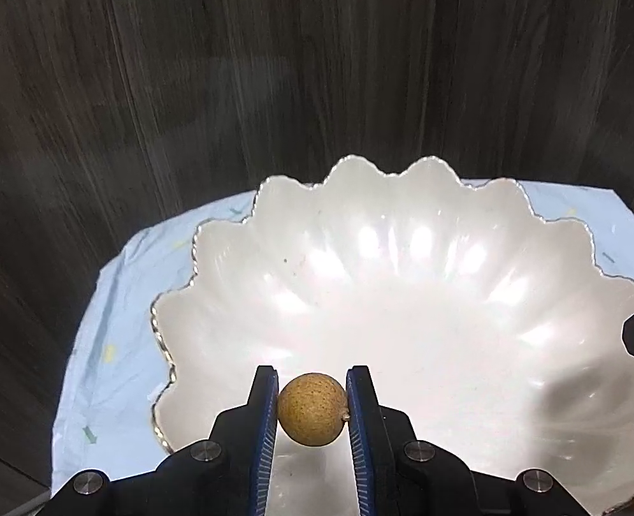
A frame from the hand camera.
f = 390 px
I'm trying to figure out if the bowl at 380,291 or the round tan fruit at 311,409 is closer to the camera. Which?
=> round tan fruit
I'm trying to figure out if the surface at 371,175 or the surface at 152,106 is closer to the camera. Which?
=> surface at 371,175
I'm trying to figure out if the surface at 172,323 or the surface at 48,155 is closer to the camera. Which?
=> surface at 172,323
